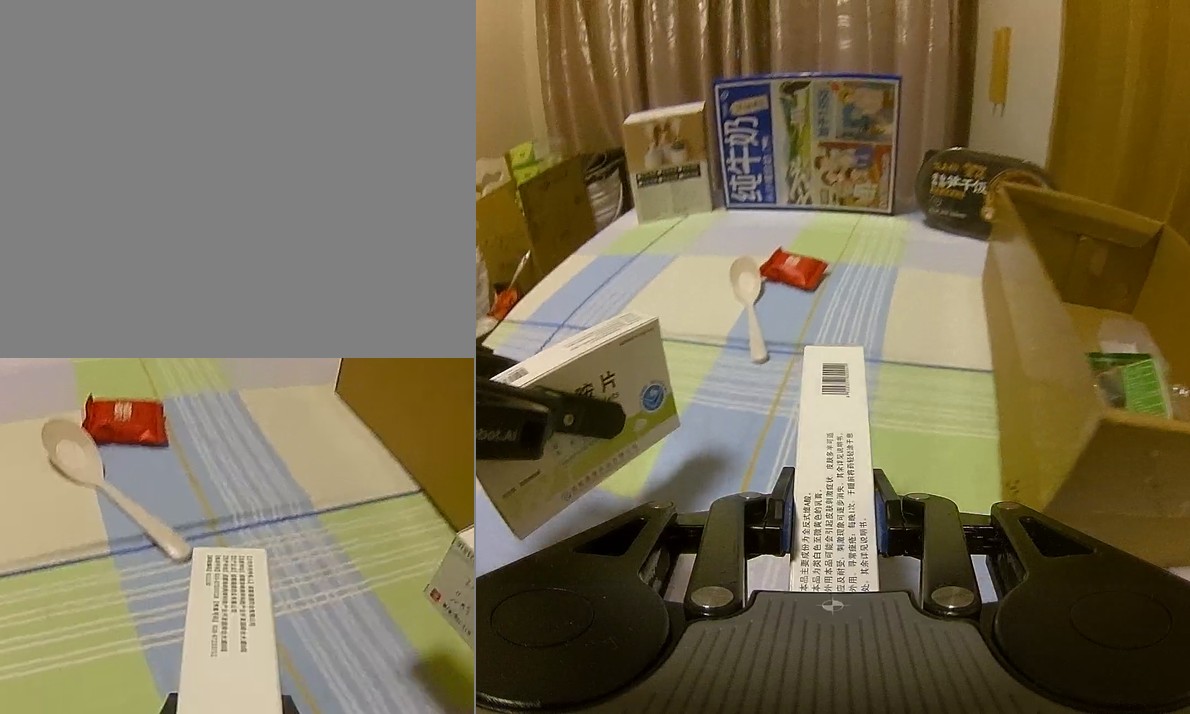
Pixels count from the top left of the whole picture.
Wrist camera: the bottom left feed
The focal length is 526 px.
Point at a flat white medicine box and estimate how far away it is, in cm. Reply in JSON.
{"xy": [232, 652], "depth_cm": 12.2}
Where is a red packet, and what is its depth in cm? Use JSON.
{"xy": [125, 421], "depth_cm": 37.4}
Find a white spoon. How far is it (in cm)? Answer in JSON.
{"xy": [96, 477], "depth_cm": 35.3}
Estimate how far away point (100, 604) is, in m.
0.284
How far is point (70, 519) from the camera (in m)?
0.325
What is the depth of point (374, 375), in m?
0.409
